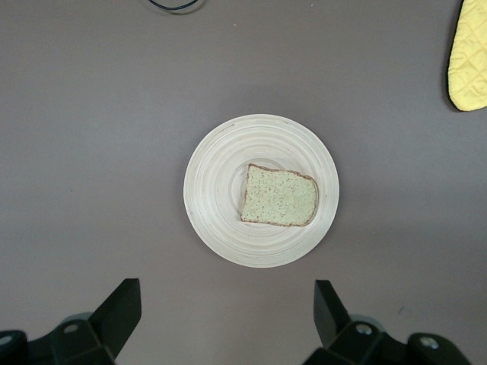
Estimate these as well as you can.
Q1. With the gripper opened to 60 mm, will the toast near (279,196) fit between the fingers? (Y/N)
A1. N.

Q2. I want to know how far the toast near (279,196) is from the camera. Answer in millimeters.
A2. Maybe 581 mm.

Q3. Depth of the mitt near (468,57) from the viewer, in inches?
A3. About 22.0 in from the camera.

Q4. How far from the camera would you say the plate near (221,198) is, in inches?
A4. I'd say 23.8 in.

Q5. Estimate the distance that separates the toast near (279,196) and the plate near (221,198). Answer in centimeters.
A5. About 12.0 cm apart.

